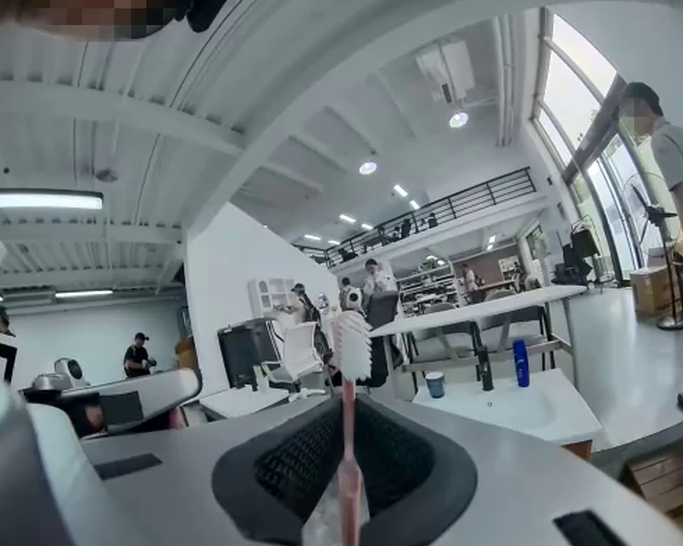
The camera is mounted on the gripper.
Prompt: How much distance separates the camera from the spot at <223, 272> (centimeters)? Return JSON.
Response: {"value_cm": 330.9}

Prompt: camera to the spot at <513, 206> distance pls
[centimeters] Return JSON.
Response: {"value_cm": 447.3}

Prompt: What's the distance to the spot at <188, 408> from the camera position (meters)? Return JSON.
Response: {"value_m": 1.391}

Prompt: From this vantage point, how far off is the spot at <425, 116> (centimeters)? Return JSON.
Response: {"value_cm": 475.0}

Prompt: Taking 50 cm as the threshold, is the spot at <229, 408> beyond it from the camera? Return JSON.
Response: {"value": true}

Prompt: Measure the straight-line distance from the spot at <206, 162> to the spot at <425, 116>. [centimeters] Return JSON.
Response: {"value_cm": 555.5}

